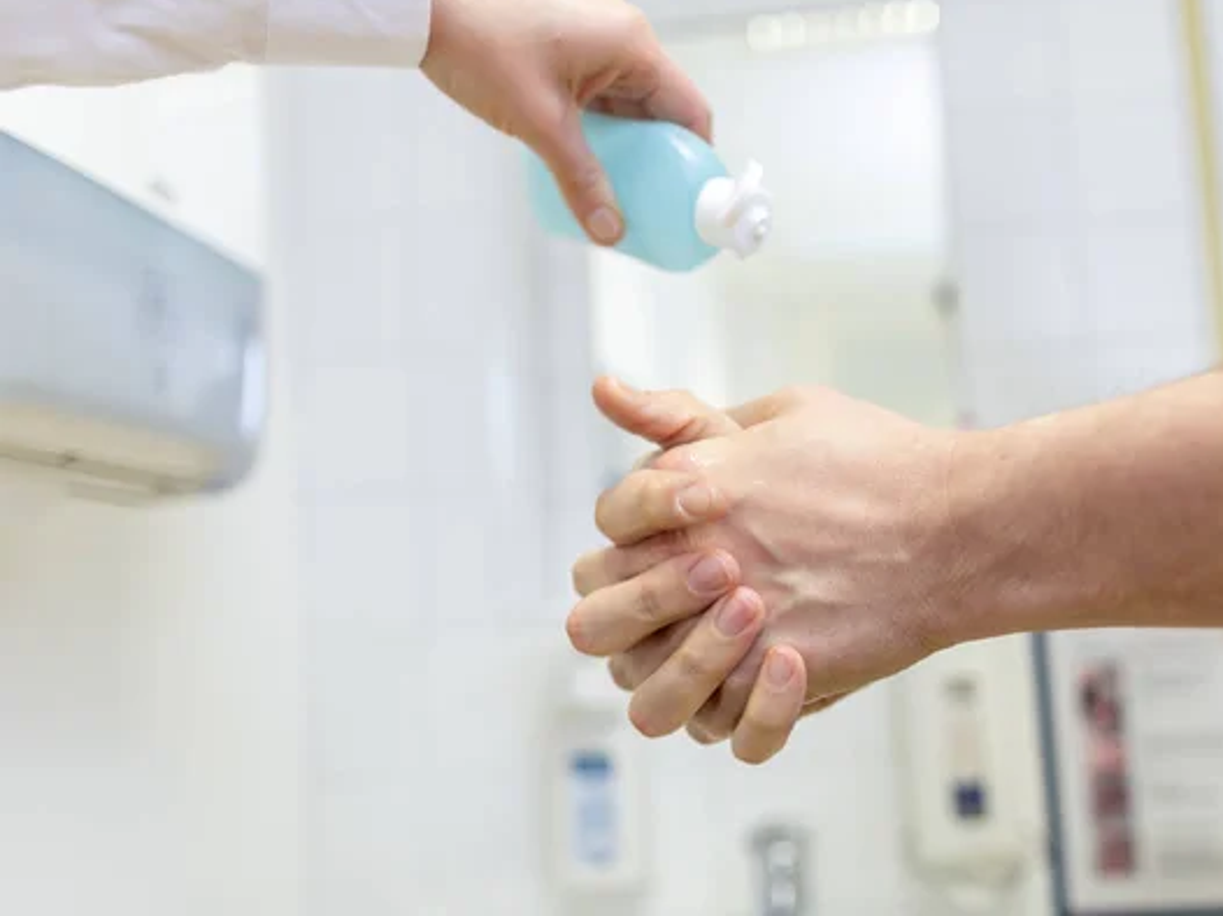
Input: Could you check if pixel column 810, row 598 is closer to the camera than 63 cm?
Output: Nope
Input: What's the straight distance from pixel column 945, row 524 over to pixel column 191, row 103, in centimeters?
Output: 66
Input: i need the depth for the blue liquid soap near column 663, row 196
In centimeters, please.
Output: 121
